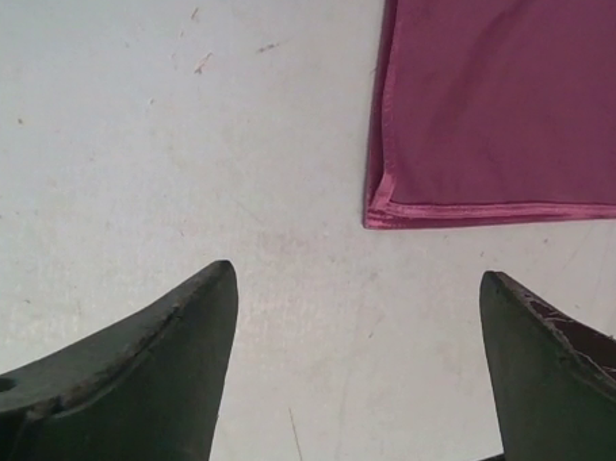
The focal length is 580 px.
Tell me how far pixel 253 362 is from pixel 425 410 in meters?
0.136

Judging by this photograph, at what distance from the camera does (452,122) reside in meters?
0.324

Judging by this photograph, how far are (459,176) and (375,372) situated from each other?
0.127m

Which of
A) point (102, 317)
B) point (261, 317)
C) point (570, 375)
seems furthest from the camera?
point (261, 317)

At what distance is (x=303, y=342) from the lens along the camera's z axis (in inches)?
12.47

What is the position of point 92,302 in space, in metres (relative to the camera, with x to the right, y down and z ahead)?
(-0.091, 0.030, 0.258)

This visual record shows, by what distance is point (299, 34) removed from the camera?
269 millimetres

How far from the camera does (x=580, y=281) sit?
0.423m

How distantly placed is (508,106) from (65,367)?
1.023 ft

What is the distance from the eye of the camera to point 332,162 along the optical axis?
0.967 feet

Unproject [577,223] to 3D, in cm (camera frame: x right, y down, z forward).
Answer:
(19.6, -0.5, 40.4)

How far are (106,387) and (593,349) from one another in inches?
2.84

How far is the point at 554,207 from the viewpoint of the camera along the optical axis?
384 millimetres

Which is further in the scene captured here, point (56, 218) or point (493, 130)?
point (493, 130)

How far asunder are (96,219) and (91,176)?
0.060 feet

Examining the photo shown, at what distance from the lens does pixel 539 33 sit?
1.107ft

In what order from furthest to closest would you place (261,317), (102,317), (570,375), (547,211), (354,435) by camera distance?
(547,211)
(354,435)
(261,317)
(102,317)
(570,375)

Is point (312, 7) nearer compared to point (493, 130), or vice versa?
point (312, 7)

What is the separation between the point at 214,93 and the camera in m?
0.258

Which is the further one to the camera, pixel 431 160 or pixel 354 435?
pixel 354 435

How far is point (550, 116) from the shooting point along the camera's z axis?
14.22 inches

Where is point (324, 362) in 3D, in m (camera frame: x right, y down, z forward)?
(0.010, 0.074, 0.326)

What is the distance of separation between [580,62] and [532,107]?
50mm
